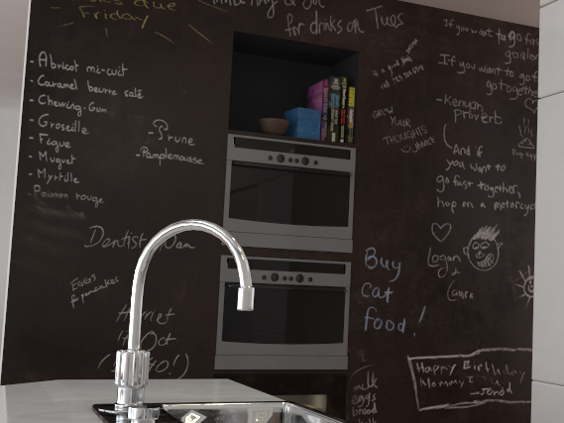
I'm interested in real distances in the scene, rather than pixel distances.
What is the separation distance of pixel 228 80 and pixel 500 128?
4.43ft

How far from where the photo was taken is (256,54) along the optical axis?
4087 millimetres

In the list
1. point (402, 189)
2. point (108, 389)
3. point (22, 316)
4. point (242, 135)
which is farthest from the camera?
point (402, 189)

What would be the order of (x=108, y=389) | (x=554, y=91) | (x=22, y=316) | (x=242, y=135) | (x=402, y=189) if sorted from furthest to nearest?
(x=402, y=189), (x=242, y=135), (x=22, y=316), (x=554, y=91), (x=108, y=389)

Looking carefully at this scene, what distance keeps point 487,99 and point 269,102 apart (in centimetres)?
104

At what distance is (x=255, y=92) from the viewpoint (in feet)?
13.4

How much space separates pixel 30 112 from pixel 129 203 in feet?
1.65

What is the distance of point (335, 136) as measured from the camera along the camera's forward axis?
3872 millimetres

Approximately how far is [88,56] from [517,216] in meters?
2.08

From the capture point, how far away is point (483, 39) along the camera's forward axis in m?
4.14

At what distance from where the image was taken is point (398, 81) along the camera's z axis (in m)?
3.97

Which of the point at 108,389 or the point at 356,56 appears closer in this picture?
the point at 108,389

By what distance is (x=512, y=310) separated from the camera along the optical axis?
4.10m

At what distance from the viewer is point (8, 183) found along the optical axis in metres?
7.23

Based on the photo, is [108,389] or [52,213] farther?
[52,213]

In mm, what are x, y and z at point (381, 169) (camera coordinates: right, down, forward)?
(444, -186, 3909)

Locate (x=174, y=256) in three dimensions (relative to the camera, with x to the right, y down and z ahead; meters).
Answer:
(-0.43, 0.18, 3.57)

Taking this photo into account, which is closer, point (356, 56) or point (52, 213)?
point (52, 213)

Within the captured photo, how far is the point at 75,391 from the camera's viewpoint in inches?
84.6

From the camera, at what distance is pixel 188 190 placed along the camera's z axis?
3.61m

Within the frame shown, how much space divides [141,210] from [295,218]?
2.13 feet

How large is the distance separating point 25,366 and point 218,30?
153 centimetres

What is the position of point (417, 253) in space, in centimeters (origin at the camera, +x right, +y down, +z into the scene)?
(61, 19, 394)
